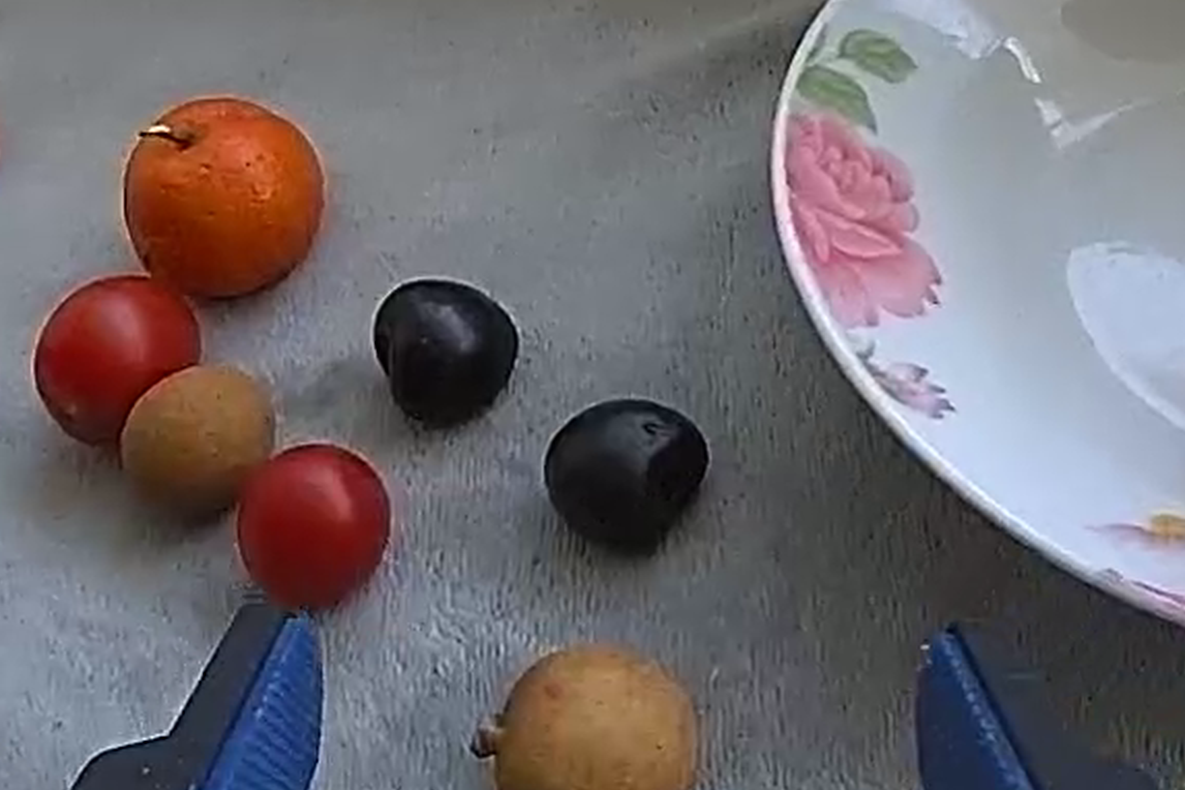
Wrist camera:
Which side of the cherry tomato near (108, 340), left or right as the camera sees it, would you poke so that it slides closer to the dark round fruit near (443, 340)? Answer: left
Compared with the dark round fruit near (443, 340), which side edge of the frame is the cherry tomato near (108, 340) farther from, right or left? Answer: right
